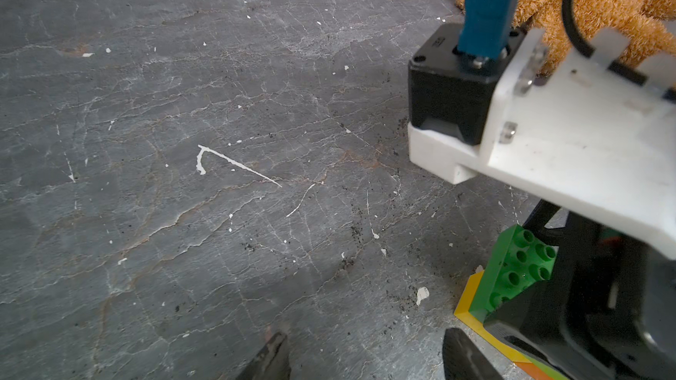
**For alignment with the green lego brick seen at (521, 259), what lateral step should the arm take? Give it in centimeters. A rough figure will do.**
10 cm right

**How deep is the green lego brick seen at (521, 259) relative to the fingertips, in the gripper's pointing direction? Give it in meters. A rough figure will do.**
Approximately 0.07 m

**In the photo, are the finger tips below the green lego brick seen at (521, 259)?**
Yes

